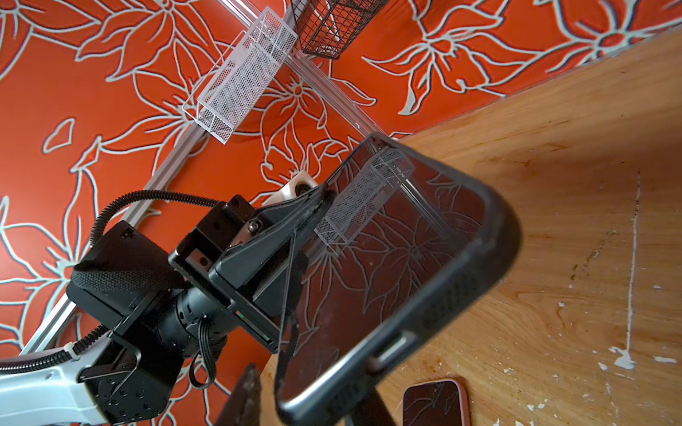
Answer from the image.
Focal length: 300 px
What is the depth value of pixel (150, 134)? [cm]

Roughly 63.1 centimetres.

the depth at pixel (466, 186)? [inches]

Looks like 3.1 inches.

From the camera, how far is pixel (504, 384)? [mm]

It's about 300 millimetres away.

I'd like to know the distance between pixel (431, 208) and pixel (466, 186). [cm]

Roughly 1.0 centimetres in a straight line.

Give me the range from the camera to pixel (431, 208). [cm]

Roughly 8.3 centimetres.

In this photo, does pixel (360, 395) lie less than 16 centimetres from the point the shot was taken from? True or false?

true

